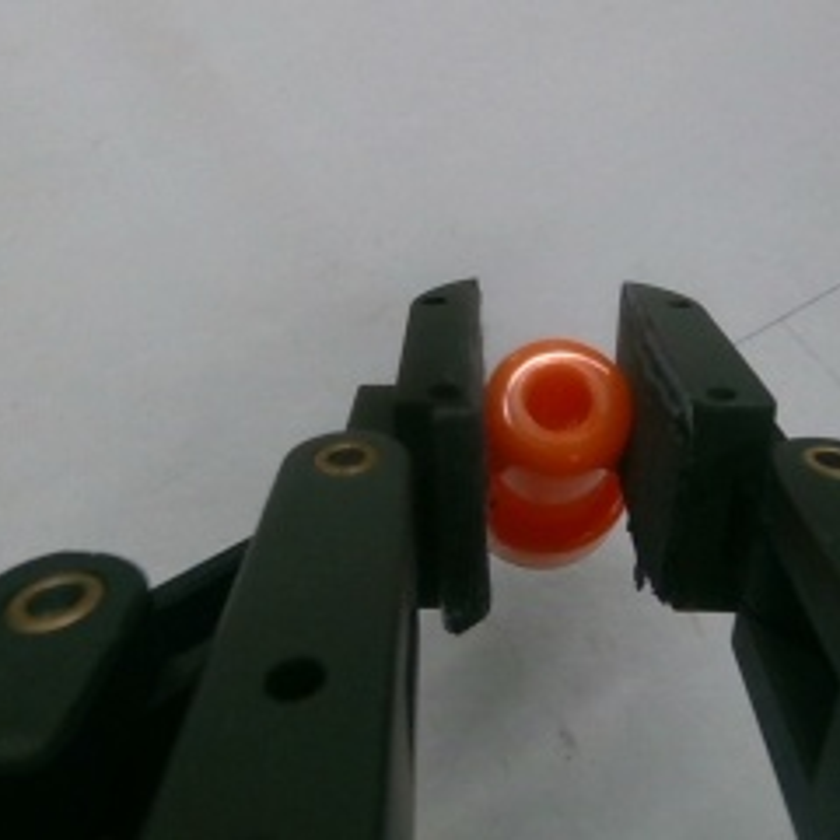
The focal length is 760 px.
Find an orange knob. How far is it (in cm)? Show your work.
Position in the image: (554, 390)
Edges: (558, 341), (558, 565)
Apparent size = 565 − 341 = 224 px
True size ≈ 3.2 cm
Distance from the camera = focal length × true size / apparent size = 760 × 3.2 / 224 = 10.9 cm
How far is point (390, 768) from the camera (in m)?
0.05
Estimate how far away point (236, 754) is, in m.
0.05
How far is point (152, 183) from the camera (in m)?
0.19
